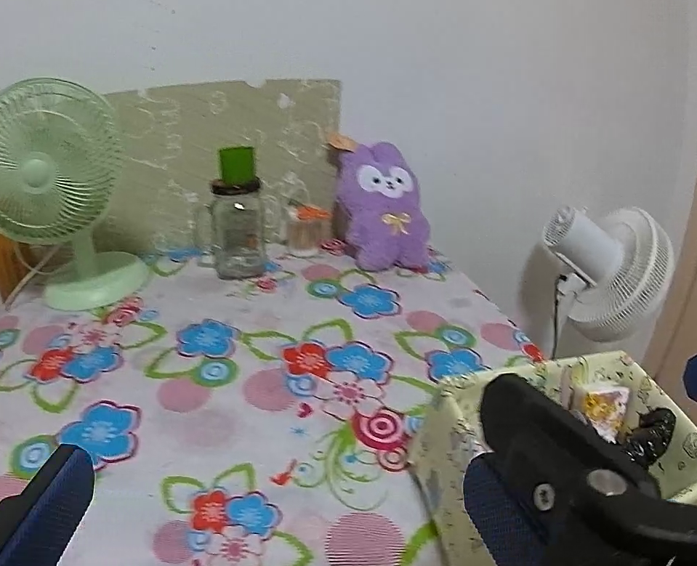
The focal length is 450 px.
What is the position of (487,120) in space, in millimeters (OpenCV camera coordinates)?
(273, -310, 794)

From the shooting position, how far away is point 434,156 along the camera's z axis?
0.798 metres

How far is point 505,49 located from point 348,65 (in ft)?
1.050

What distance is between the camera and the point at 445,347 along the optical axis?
509 mm

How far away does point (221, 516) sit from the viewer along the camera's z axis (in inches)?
11.35

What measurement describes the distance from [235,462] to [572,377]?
0.937 ft

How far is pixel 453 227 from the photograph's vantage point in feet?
2.859

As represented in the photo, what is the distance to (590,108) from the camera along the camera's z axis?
841 mm

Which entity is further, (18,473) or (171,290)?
(171,290)

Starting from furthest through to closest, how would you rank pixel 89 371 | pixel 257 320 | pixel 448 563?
pixel 257 320 → pixel 89 371 → pixel 448 563

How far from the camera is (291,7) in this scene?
62.0 centimetres

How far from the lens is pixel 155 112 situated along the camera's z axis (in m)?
0.630

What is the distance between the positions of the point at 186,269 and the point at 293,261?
16.8 centimetres

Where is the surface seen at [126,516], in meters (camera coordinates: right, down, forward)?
(-0.163, 0.175, 0.273)

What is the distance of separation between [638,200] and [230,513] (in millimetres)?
1172

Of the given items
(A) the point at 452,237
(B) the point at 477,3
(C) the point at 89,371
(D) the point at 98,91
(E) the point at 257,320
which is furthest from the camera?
(A) the point at 452,237

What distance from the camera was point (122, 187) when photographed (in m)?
0.663

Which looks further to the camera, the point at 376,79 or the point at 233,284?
the point at 376,79

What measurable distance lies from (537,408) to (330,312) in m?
0.484

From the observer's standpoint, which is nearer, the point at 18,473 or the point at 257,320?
the point at 18,473

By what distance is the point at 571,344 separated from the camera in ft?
3.887

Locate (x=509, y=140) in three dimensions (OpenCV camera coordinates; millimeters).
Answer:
(326, -284, 824)

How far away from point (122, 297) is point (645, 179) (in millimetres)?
1214
